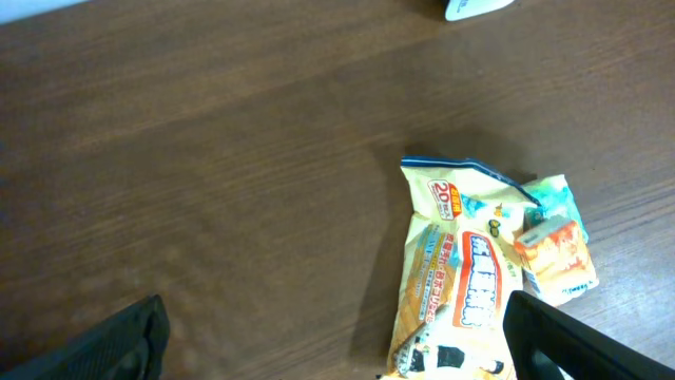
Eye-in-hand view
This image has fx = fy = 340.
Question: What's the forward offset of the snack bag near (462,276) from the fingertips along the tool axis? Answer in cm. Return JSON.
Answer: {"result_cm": 16.1}

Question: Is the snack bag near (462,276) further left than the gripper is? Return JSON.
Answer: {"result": false}

